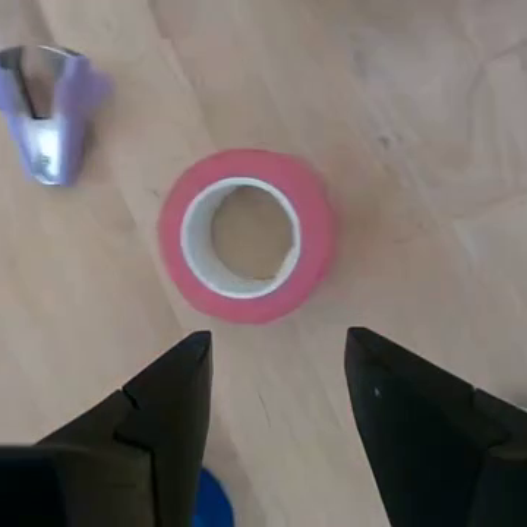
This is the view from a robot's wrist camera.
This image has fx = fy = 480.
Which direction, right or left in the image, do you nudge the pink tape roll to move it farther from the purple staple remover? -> Right
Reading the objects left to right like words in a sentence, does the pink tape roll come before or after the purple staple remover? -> After
